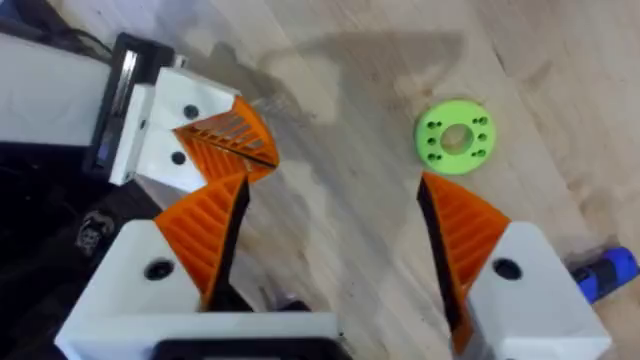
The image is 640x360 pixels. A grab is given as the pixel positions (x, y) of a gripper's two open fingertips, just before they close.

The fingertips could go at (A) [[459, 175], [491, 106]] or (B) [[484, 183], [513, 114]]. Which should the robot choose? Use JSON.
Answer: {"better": "A", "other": "misses"}

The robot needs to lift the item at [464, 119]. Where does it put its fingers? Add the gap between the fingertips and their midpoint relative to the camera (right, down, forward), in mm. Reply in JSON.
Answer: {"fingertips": [[422, 170], [451, 135]], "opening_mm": 54, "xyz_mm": [137, -27, 446]}

